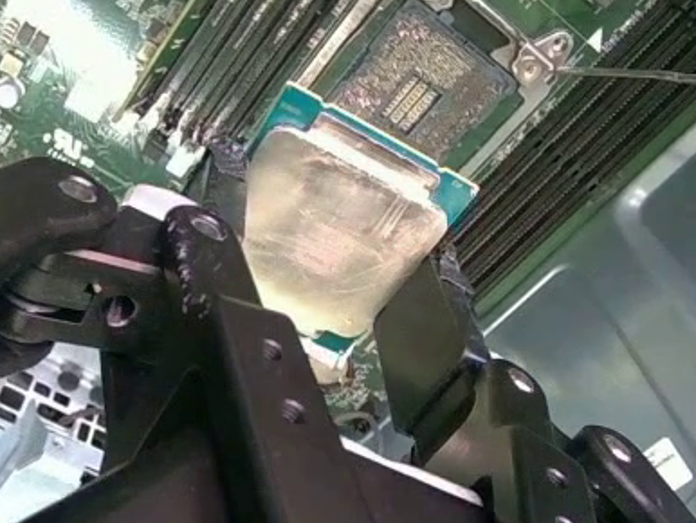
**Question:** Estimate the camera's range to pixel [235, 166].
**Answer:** 0.139m

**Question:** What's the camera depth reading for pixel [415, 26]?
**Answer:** 0.247m

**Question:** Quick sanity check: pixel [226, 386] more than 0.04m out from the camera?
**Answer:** yep

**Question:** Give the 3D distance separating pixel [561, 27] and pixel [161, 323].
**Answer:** 0.201m

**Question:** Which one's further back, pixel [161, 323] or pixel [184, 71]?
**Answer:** pixel [184, 71]

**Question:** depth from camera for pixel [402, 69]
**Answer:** 0.254m

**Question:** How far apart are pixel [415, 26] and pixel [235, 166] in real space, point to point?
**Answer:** 0.131m

